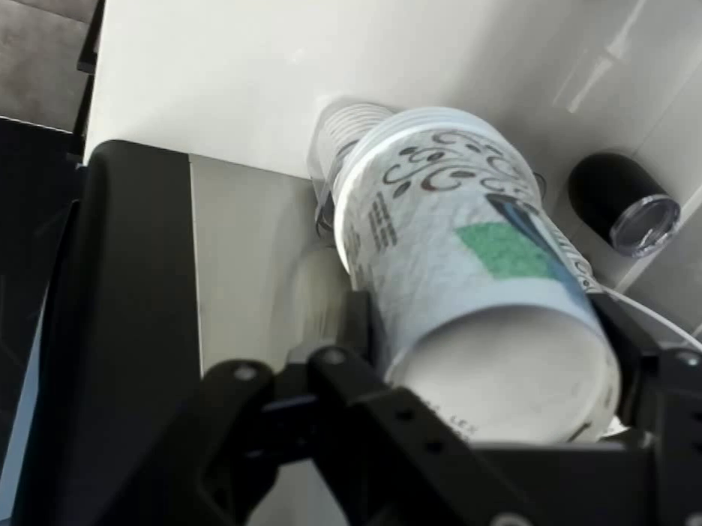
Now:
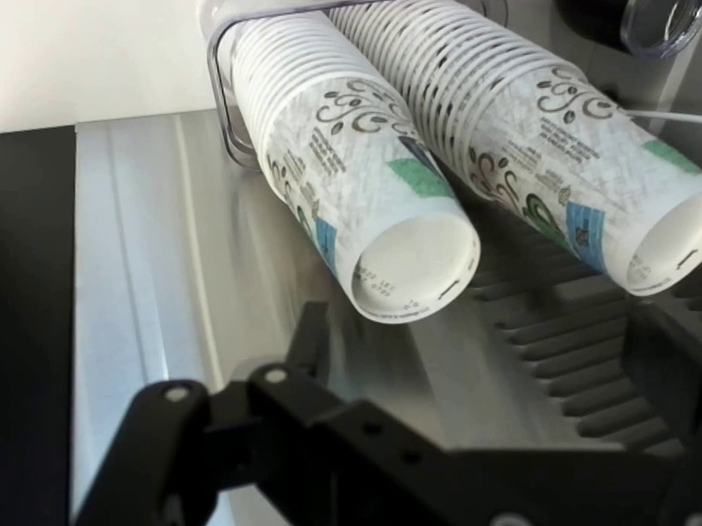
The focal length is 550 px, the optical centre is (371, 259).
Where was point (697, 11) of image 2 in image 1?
[663, 234]
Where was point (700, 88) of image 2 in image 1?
[649, 286]
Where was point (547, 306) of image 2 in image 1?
hidden
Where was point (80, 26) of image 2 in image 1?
[231, 88]
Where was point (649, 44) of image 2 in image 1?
[627, 244]
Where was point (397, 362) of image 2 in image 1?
hidden
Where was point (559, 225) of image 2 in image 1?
hidden
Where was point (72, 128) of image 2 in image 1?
[186, 156]
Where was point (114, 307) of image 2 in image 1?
[224, 326]
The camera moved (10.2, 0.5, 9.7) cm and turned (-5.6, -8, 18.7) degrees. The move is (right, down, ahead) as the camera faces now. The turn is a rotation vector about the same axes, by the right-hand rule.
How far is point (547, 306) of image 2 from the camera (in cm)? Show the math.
Match in image 1: hidden, so can't triangulate
Depth by eye ≈ 31.6 cm
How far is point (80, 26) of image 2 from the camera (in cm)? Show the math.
Match in image 1: (231, 88)
Lens distortion: small
With the camera's turn undone = (231, 88) rotated by (5.6, 8, -18.7) degrees = (251, 77)
Disparity in x = 251 − 80 = 171 px
Pixels from centre = 251 − 371 = -120 px
Depth = (focal length × move right − pixels from centre × move ahead) / disparity = (550 × 10.2 − (-120) × 9.7) / 171 = (5610 − (-1164)) / 171 = 6774 / 171 = 39.6 cm
